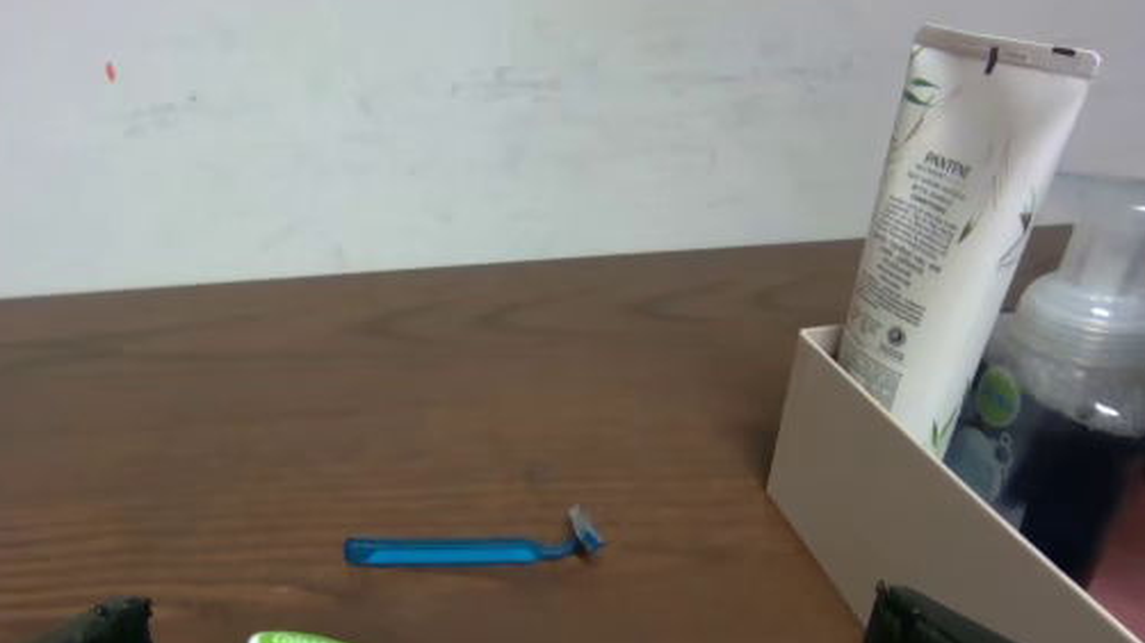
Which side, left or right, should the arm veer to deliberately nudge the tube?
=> Right
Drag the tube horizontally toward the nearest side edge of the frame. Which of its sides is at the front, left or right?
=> Right
